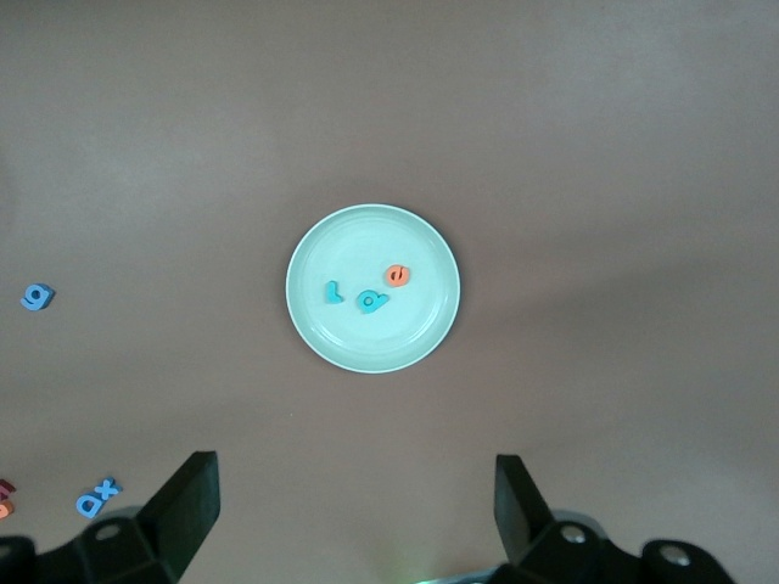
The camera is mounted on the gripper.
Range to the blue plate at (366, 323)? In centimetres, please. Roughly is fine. 57 cm
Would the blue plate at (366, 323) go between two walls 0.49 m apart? Yes
